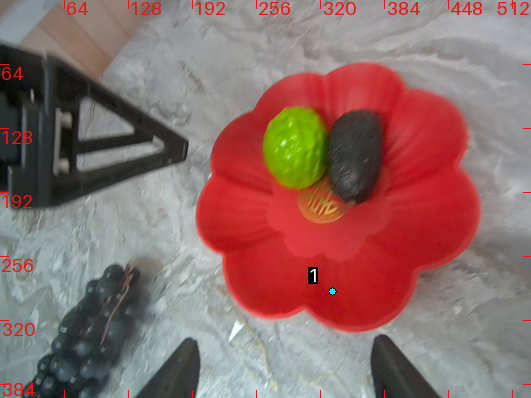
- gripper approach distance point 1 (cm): 10.7
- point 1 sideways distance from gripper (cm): 4.4 right
